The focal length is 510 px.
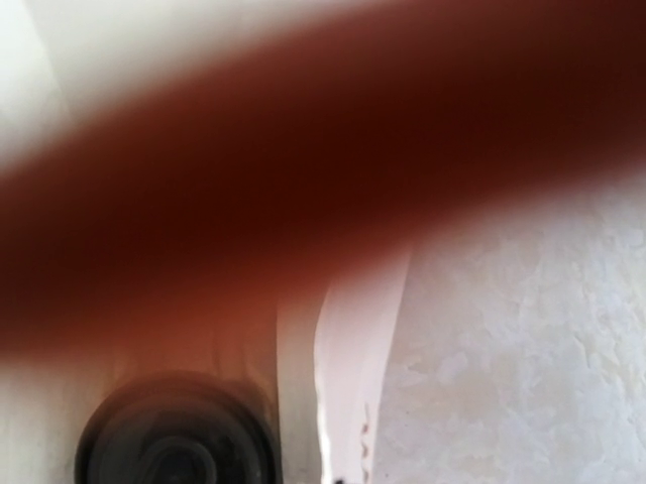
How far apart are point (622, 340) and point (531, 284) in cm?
8.9

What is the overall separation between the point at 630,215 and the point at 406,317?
0.670 ft

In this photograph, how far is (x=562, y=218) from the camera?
1.200 ft

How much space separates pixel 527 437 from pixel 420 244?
0.16 metres

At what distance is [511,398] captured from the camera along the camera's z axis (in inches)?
13.36

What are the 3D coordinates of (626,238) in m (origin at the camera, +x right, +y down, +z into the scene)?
(0.242, -0.003, 0.368)

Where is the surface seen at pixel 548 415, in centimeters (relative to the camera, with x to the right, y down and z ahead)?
(16.5, 12.4, 33.9)

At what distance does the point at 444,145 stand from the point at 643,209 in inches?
8.07

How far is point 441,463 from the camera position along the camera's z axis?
12.91 inches

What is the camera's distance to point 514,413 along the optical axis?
338mm

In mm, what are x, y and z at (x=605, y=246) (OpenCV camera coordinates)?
(220, 3, 365)

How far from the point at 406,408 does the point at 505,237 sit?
14.0 cm

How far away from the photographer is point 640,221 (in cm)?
37.2

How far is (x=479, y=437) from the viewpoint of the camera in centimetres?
33.3

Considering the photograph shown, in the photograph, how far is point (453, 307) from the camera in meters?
0.35

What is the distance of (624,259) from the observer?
365 mm

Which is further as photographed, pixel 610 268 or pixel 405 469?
pixel 610 268

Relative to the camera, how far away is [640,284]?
0.36 metres

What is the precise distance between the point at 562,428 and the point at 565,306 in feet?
0.29
